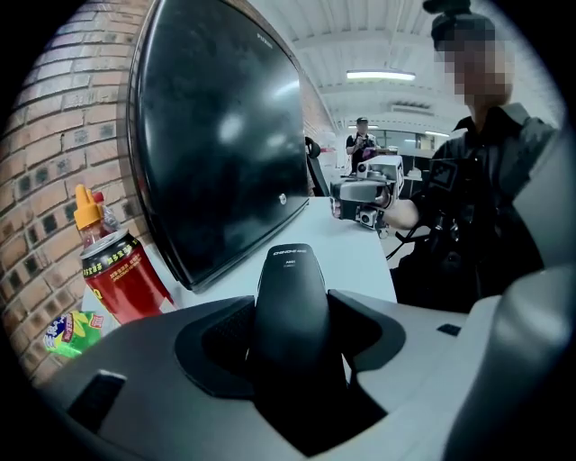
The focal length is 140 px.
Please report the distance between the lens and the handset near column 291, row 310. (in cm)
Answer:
8.7 centimeters
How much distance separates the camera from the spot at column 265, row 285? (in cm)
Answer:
10.3 centimeters
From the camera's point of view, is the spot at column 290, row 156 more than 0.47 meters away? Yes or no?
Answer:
no
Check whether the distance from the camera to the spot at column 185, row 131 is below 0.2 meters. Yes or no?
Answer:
yes
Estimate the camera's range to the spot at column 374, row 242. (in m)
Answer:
0.229 meters
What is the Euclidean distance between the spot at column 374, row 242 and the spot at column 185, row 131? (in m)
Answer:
0.323 meters
